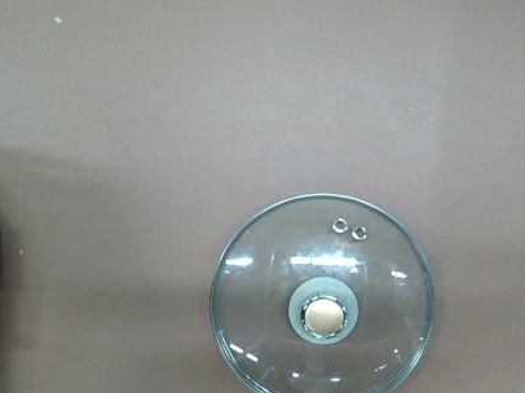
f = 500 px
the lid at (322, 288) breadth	23.9 cm
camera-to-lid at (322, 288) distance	50.7 cm
